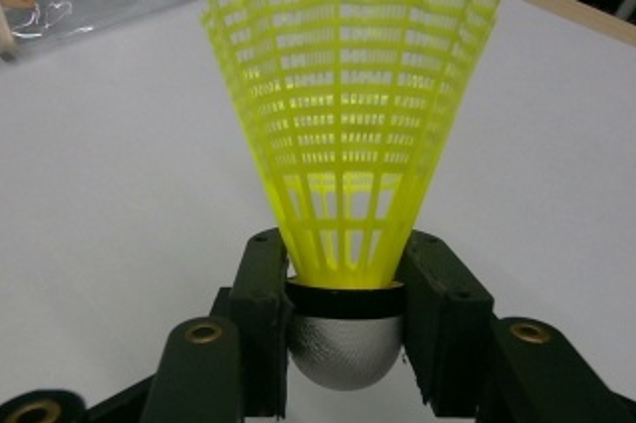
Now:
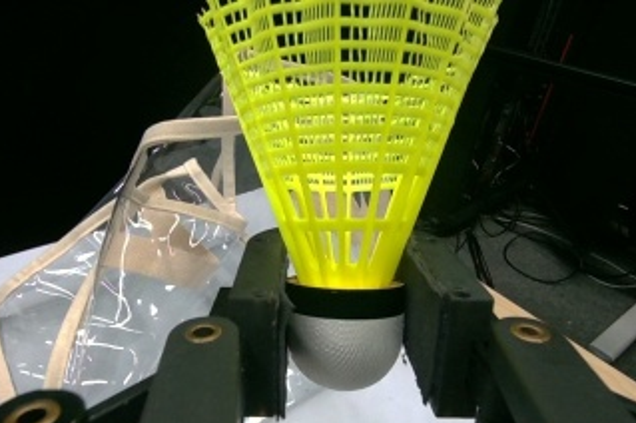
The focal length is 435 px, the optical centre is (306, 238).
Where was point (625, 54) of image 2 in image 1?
out of view
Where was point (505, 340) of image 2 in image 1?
on the gripper
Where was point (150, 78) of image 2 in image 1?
out of view
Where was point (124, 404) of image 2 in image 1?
on the gripper
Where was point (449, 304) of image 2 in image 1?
on the gripper
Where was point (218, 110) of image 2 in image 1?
out of view
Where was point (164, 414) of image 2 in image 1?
on the gripper
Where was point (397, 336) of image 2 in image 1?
on the gripper
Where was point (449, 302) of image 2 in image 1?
on the gripper
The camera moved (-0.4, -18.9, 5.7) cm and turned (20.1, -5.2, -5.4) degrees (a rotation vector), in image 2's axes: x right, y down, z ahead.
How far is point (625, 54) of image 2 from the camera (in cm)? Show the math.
Same point in image 1: out of view, so can't triangulate
Depth: about 132.7 cm
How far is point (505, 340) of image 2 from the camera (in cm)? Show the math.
Same point in image 1: it moves with the camera, so can't triangulate
Depth: about 6.8 cm
